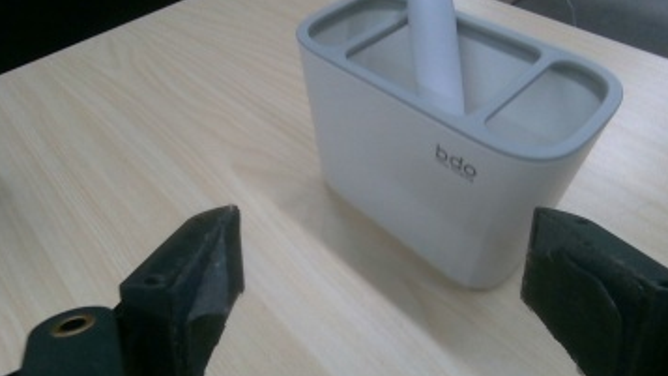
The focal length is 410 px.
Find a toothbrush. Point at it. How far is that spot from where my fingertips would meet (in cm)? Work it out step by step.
Where the fingertips would meet: at (377, 225), depth ≈ 11.2 cm
Toothbrush: at (429, 0), depth ≈ 19.8 cm
Ahead = object depth - fingertip depth = 19.8 - 11.2 = 8.6 cm
Right of the fingertips ≈ 3.2 cm
Down from the fingertips ≈ -10.5 cm
Distance = sqrt(ahead^2 + right^2 + down^2) = sqrt(8.6^2 + 3.2^2 + (-10.5)^2) = 13.9 cm
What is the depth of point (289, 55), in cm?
40.1
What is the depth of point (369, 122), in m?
0.20
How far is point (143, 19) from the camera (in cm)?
46.3
